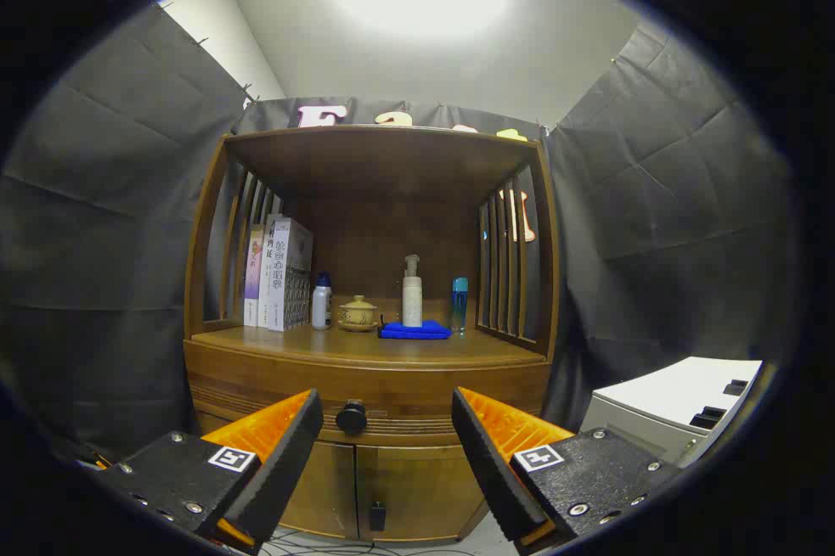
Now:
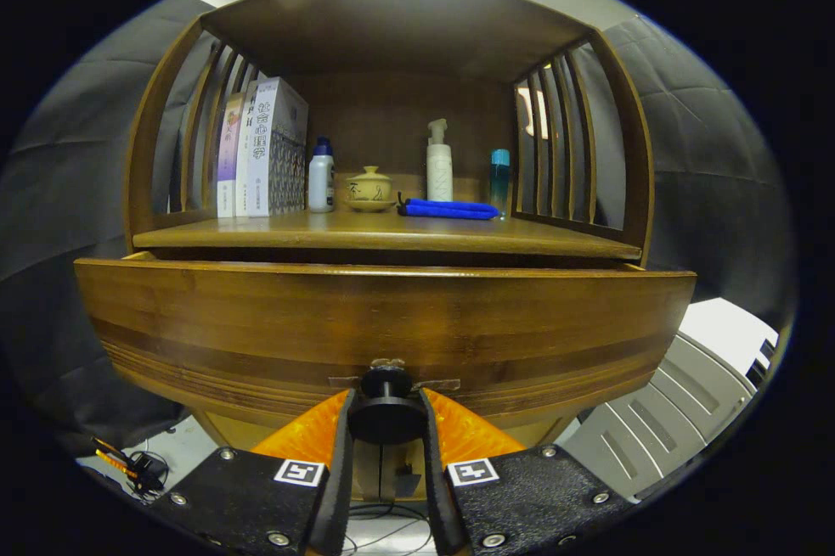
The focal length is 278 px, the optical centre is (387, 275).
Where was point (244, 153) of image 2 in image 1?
[265, 279]
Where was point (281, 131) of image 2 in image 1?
[293, 266]
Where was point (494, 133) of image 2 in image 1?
[461, 258]
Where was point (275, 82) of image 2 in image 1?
[288, 223]
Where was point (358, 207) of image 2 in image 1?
[349, 328]
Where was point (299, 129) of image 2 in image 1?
[306, 258]
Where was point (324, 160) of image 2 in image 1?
[324, 291]
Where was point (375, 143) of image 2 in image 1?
[364, 270]
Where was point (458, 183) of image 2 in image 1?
[428, 305]
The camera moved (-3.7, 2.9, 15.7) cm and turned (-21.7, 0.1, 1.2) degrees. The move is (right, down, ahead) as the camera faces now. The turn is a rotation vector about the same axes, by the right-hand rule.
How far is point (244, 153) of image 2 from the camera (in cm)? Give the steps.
In image 1: (265, 279)
Lens distortion: too large to triangulate
Estimated depth ≈ 32.6 cm
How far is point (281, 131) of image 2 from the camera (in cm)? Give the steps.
In image 1: (293, 266)
Lens distortion: too large to triangulate
Estimated depth ≈ 34.2 cm
